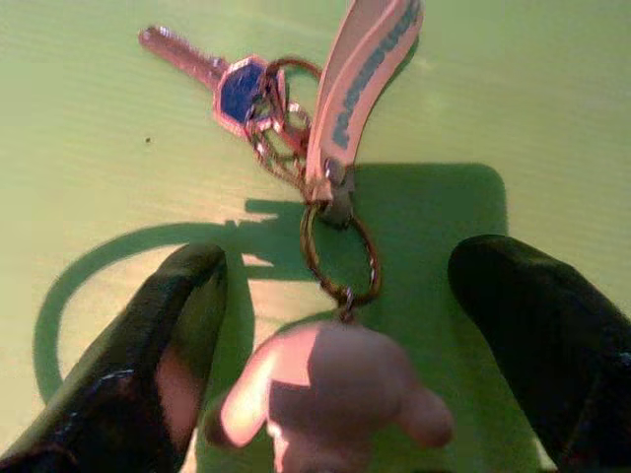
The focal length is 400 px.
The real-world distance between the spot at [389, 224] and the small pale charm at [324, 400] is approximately 2.0 inches.
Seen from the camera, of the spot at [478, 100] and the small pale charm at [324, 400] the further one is the spot at [478, 100].
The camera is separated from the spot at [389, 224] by 4.3 inches.
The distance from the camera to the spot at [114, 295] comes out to 4.1 inches.
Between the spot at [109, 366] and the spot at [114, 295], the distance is 2.1 inches.
